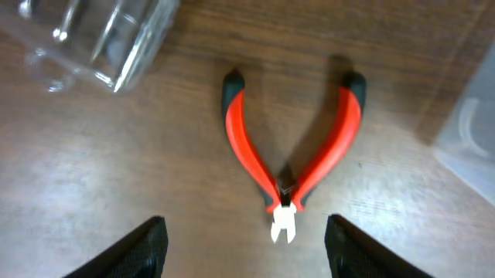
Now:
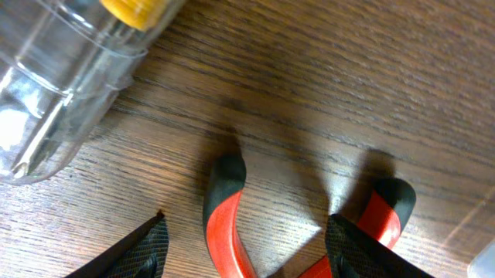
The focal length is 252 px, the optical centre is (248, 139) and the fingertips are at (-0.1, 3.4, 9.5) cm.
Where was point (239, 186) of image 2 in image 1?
[240, 87]
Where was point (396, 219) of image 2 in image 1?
[354, 98]
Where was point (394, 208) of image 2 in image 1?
[351, 88]
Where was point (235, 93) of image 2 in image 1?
[237, 29]
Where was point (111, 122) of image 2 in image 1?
[161, 60]
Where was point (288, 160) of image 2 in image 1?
[278, 73]
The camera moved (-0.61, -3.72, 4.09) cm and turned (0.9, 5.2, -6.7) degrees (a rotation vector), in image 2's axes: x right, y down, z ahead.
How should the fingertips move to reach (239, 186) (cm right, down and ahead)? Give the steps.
Match in image 1: (240, 87)
Lens distortion: small
With the camera's turn undone = (240, 87) rotated by (-0.9, -5.2, 6.7) degrees = (223, 89)
Parallax in y = 89 - 186 = -97 px
Pixels from centre = 89 - 139 = -50 px
Depth = (focal length · move down - pixels from centre · move ahead) / parallax = (252 · (-3.72) - (-50) · 4.09) / (-97) = (-937.44 - (-204.5)) / (-97) = -732.94 / (-97) = 7.6 cm
Right of the camera = (x - centre x) · depth / focal length = (239 - 248) · 7.6 / 252 = -0.3 cm
Down from the camera = (y - centre y) · depth / focal length = (186 - 139) · 7.6 / 252 = 1.4 cm
Offset = (right, down, depth) - fingertips = (-0.3, 1.4, 7.6) - (-0.1, 3.4, 9.5) = (-0.2, -2.0, -1.9) cm
Would closing now pinch that exact spot? no
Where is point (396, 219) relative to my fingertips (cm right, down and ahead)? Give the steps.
Match in image 1: (354, 98)
Lens distortion: small
With the camera's turn undone = (354, 98) rotated by (-0.9, -5.2, 6.7) degrees = (331, 114)
Parallax in y = 114 - 219 = -105 px
Pixels from centre = 114 - 139 = -25 px
Depth = (focal length · move down - pixels from centre · move ahead) / parallax = (252 · (-3.72) - (-25) · 4.09) / (-105) = (-937.44 - (-102.25)) / (-105) = -835.19 / (-105) = 8.0 cm
Right of the camera = (x - centre x) · depth / focal length = (396 - 248) · 8.0 / 252 = 4.7 cm
Down from the camera = (y - centre y) · depth / focal length = (219 - 139) · 8.0 / 252 = 2.5 cm
Offset = (right, down, depth) - fingertips = (4.7, 2.5, 8.0) - (-0.1, 3.4, 9.5) = (4.8, -0.9, -1.5) cm
Would closing now pinch that exact spot? maybe
